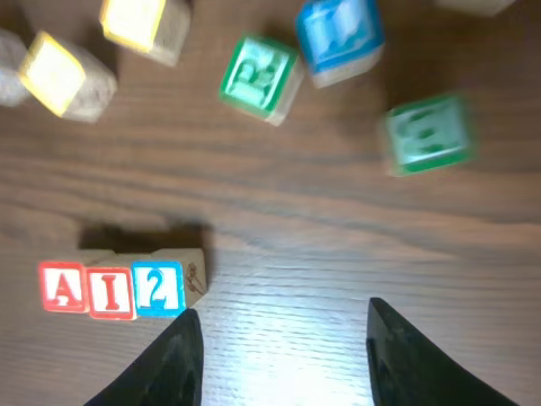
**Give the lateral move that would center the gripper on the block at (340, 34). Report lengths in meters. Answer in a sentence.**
The lateral move that lines the hand up with the block at (340, 34) is 0.030 m right.

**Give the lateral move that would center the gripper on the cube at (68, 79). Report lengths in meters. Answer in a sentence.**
The lateral move that lines the hand up with the cube at (68, 79) is 0.111 m left.

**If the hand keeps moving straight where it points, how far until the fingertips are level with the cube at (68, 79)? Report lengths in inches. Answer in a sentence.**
In the gripper's forward direction, the gap from the tips to the cube at (68, 79) measures 5.2 in.

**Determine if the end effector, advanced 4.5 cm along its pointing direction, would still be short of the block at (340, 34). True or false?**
True.

